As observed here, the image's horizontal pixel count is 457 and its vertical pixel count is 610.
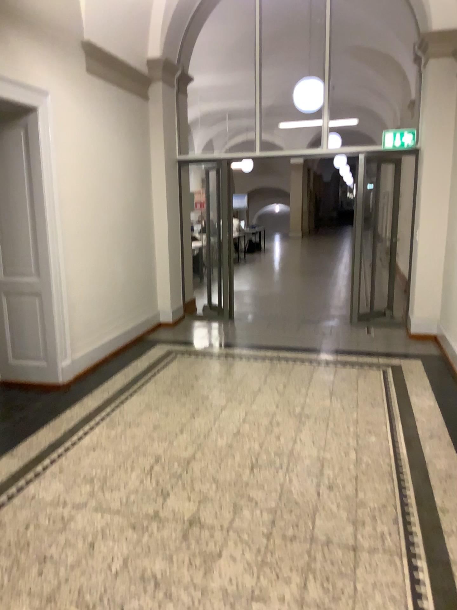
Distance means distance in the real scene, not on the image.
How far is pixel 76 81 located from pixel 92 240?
4.74 feet

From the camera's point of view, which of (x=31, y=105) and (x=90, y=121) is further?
(x=90, y=121)

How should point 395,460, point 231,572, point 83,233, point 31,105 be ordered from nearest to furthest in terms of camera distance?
1. point 231,572
2. point 395,460
3. point 31,105
4. point 83,233

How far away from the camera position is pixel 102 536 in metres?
2.37

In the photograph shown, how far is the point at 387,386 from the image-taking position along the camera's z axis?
13.7 ft

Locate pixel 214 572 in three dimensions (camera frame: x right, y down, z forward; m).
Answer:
(-0.06, 1.16, 2.14)

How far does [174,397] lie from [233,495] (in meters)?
1.41

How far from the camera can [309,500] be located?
263cm

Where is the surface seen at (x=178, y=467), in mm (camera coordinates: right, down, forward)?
(-290, 996, 2979)

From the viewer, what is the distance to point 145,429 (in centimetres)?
347

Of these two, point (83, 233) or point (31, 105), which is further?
point (83, 233)

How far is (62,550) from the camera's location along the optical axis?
2.28m

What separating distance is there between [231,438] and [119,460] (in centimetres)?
73

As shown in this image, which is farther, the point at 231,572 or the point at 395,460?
the point at 395,460

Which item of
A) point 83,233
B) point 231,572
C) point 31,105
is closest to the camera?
point 231,572

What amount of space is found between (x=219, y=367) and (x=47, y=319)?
157 centimetres

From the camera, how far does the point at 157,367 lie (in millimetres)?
4719

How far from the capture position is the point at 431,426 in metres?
3.46

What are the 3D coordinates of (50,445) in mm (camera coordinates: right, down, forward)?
(-1142, 946, 3242)

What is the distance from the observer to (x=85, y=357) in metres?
4.77

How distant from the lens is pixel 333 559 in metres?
2.19

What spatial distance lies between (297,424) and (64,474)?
1.56 meters

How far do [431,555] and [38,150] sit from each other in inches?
152
